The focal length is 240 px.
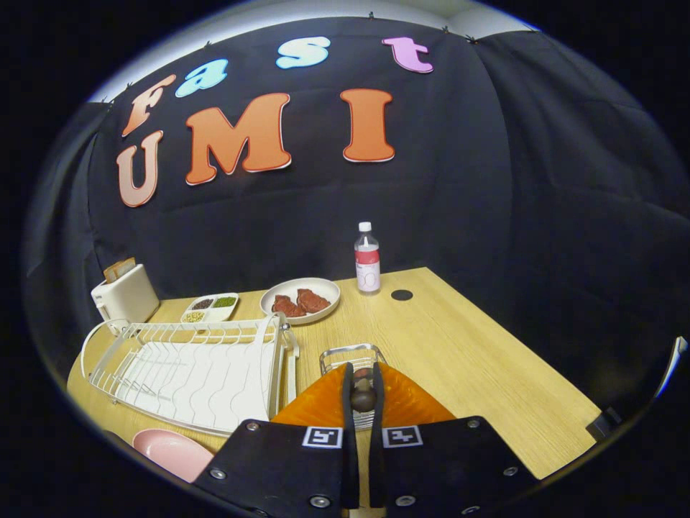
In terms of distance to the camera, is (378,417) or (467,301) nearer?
(378,417)

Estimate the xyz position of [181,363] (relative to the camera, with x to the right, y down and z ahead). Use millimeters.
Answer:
(-298, 207, 303)

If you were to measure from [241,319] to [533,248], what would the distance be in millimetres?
846

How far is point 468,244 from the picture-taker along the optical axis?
69.0cm

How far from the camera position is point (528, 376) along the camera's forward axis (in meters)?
0.224

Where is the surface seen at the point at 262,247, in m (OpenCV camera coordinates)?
(-0.242, -0.041, 0.663)

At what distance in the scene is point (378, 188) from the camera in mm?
644

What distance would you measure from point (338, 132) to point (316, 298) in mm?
512

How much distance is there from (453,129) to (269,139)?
1.806ft

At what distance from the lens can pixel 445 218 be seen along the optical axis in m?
0.689

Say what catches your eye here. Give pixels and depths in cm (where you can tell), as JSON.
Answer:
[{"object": "dark spoon", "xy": [363, 398], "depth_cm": 9.6}, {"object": "white wire dish rack", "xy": [189, 370]}, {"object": "round pink plate", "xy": [171, 452]}, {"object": "small wire basket", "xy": [351, 354]}, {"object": "wooden table", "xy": [469, 360], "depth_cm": 29.4}]

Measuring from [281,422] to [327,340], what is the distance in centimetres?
33.0

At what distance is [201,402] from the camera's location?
8.94 inches

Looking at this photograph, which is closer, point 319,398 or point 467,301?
point 319,398

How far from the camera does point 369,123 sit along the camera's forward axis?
0.568 m

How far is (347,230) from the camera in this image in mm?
677

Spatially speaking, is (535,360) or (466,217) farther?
(466,217)

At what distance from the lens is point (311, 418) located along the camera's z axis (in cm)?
7.5
